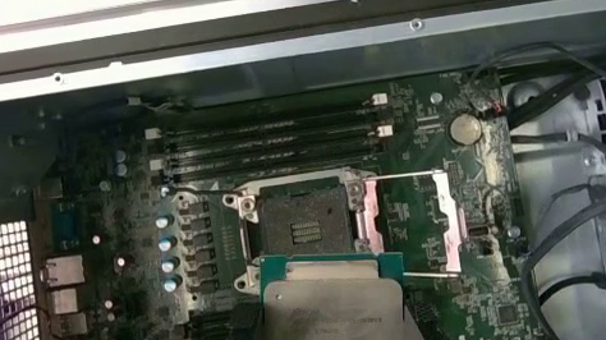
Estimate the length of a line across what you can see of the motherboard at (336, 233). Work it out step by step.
True span ≈ 30.1 cm
Edges: (53, 256), (525, 219)
Apparent span = √((525 − 53)² + (256 − 219)²) = 473 px
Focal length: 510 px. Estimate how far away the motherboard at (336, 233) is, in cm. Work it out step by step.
Distance from the camera = focal length × true span / apparent span = 510 × 30.1 / 473 = 32.5 cm
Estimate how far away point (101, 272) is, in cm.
33.2
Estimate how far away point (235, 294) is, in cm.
33.1
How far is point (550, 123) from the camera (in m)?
0.35
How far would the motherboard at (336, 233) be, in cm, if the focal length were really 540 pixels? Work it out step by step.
Distance from the camera = focal length × true span / apparent span = 540 × 30.1 / 473 = 34.4 cm
